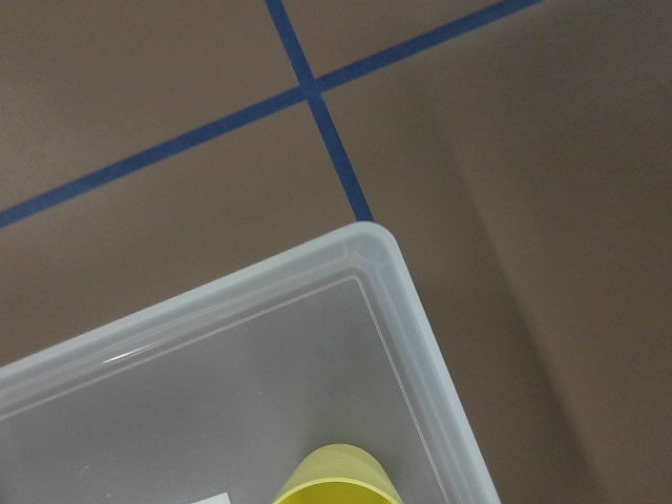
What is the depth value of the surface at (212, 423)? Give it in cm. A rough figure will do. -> 29cm
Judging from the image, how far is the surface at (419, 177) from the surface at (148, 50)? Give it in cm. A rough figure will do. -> 19cm
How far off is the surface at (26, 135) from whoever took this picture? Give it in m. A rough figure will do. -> 0.30m
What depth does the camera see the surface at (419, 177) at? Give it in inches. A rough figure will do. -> 12in
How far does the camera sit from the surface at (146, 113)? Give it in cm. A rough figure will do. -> 30cm
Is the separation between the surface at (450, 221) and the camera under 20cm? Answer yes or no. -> no
